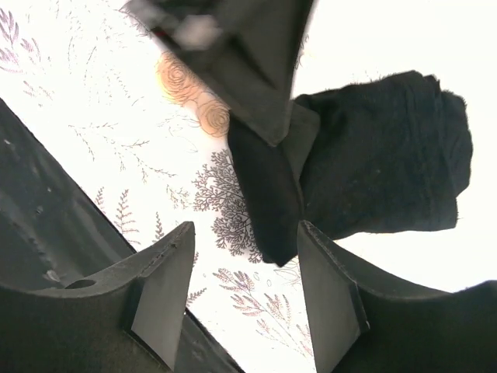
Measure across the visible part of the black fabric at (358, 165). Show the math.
Actual size ≈ 14.6 cm
Endpoints: (242, 191), (471, 140)
Apparent size = √((471 − 242)² + (191 − 140)²) = 235 px
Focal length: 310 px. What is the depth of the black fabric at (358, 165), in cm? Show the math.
Depth = focal length × actual size ÷ apparent size = 310 × 14.6 ÷ 235 = 19.3 cm
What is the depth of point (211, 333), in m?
0.235
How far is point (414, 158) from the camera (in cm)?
18.8
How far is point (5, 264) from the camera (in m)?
0.248
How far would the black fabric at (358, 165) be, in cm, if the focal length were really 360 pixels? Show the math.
Depth = focal length × actual size ÷ apparent size = 360 × 14.6 ÷ 235 = 22.4 cm
